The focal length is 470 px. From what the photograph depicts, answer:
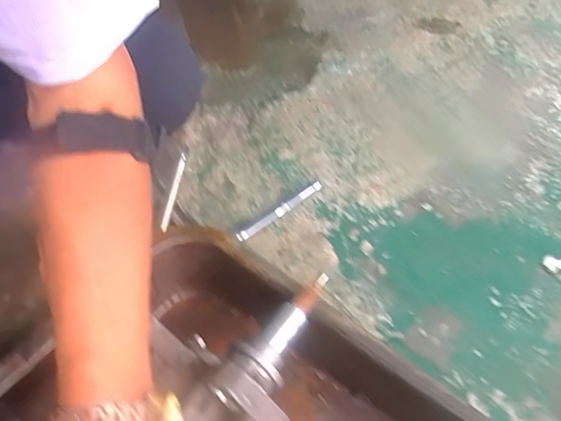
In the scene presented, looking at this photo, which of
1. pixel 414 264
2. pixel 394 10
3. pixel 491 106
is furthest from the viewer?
pixel 394 10

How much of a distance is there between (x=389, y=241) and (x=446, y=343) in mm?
152

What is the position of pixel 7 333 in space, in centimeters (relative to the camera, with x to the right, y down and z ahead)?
(-30.7, 13.8, 53.1)

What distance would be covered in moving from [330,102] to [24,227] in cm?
52.4

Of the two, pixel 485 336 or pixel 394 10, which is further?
pixel 394 10

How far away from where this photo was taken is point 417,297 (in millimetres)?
595

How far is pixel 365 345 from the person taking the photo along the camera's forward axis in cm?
44.0

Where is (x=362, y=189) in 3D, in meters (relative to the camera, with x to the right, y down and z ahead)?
(0.123, -0.032, 0.708)

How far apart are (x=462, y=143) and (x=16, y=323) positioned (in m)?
0.689

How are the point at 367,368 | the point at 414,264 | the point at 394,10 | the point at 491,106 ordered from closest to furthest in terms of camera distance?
1. the point at 367,368
2. the point at 414,264
3. the point at 491,106
4. the point at 394,10

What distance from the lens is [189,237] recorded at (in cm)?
50.4

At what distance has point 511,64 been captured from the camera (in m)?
0.930

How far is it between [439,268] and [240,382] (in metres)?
0.404

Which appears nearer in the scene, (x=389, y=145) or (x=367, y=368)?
(x=367, y=368)

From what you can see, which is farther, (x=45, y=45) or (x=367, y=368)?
(x=367, y=368)

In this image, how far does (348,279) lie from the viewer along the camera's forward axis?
1.976 feet

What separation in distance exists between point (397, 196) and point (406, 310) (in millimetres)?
186

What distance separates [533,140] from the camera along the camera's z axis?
0.798 metres

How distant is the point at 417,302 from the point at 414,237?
10.5cm

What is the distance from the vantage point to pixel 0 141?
0.585 metres

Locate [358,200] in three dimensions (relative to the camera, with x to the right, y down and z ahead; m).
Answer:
(0.115, -0.015, 0.691)

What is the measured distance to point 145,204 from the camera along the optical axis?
11.78 inches

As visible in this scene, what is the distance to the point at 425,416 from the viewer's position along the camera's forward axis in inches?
18.53
